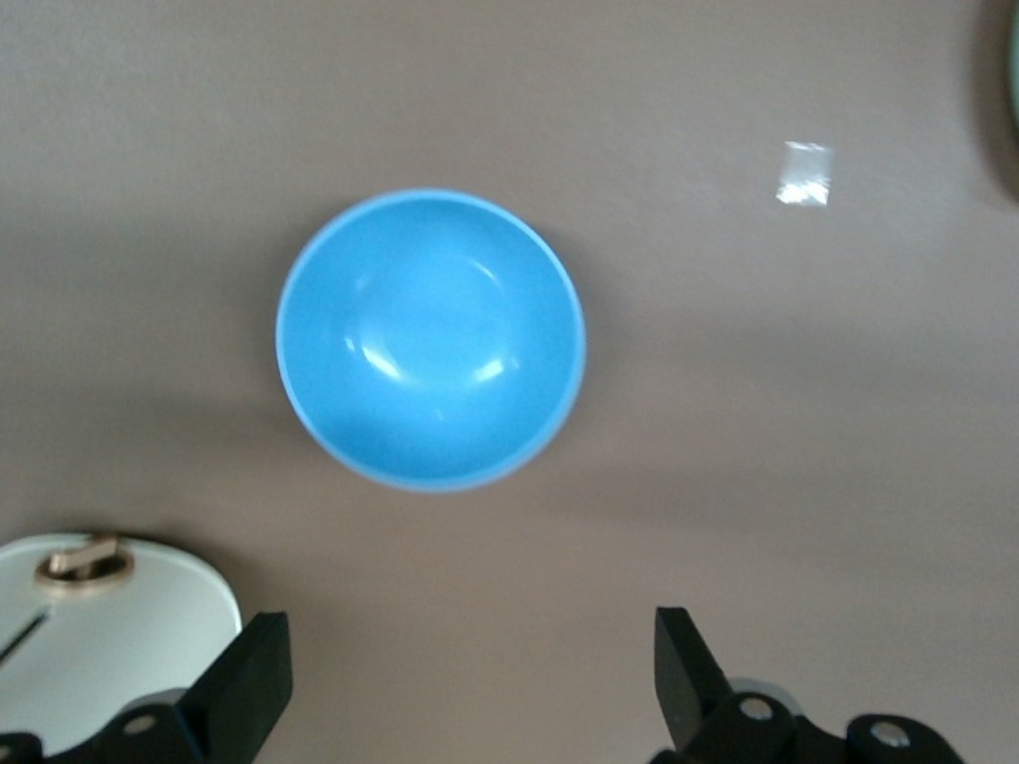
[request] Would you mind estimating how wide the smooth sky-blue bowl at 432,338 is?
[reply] Maybe 14 centimetres.
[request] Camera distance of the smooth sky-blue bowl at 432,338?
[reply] Looks like 31 centimetres.
